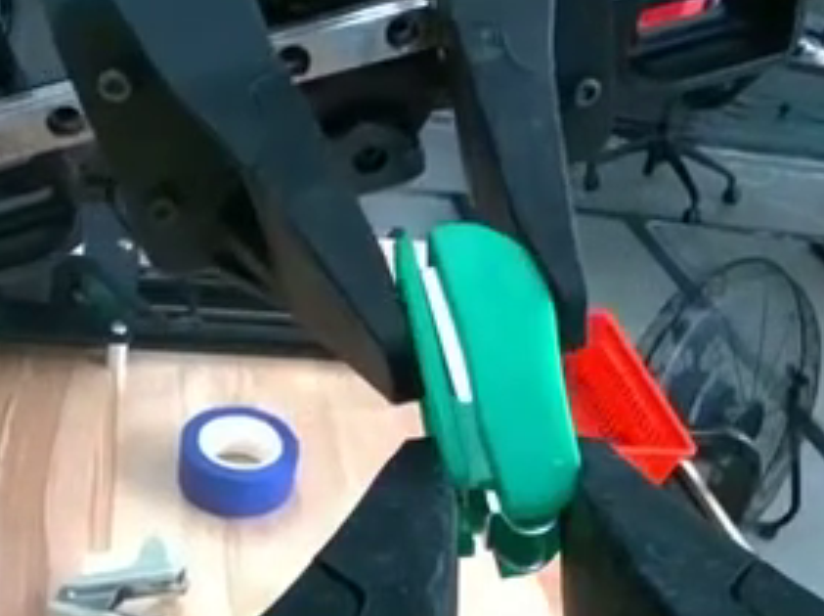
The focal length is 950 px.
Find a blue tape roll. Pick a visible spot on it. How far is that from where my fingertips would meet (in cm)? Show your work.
Where the fingertips would meet: pixel (516, 475), depth ~ 10.9 cm
Blue tape roll: pixel (236, 441), depth ~ 50.2 cm
Forward = object depth - fingertip depth = 50.2 - 10.9 = 39.3 cm
Right of the fingertips ~ -11.0 cm
Down from the fingertips ~ 4.9 cm
Total distance = sqrt(forward**2 + right**2 + down**2) = sqrt(39.3**2 + (-11.0)**2 + 4.9**2) = 41.1 cm
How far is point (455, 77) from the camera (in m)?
0.148
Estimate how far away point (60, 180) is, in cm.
18.3
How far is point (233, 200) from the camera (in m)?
0.164
